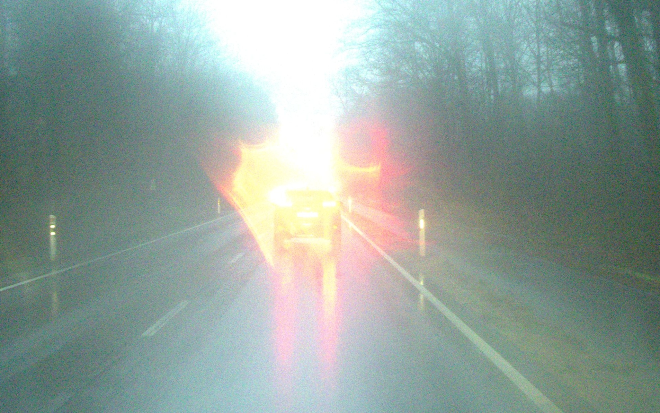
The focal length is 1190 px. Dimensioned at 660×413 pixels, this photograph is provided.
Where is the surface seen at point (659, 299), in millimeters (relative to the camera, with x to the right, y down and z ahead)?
(5276, 1475, 19009)

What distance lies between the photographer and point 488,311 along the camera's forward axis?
50.0 feet

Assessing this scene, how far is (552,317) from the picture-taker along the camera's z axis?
565 inches

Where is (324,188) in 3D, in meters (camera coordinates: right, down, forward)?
(-0.13, -0.45, 29.61)

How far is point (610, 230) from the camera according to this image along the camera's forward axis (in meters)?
33.7

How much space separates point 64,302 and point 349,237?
23.5ft

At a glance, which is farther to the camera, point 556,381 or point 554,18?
point 554,18

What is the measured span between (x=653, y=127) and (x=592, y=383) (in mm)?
26134

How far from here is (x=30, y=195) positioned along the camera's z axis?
43.7 m

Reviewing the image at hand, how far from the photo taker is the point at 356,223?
1163 inches

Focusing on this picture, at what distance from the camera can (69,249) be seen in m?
26.8

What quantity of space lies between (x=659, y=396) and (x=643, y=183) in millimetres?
27169

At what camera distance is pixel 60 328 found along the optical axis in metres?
26.7

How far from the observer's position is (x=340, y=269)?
29503 mm

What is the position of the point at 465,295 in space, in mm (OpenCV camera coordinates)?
(2017, 1304, 17603)

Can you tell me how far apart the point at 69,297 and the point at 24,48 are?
11.0 meters

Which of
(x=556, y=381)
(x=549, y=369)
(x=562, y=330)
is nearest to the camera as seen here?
(x=556, y=381)

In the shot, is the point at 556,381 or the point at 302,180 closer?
the point at 556,381

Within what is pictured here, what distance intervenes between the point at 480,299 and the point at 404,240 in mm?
10250

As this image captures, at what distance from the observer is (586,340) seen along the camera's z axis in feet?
40.6

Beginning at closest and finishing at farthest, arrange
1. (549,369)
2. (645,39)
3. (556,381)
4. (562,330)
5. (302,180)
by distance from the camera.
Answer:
1. (556,381)
2. (549,369)
3. (562,330)
4. (302,180)
5. (645,39)

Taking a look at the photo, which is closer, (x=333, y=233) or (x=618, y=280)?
(x=618, y=280)

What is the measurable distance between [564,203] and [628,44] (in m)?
8.23
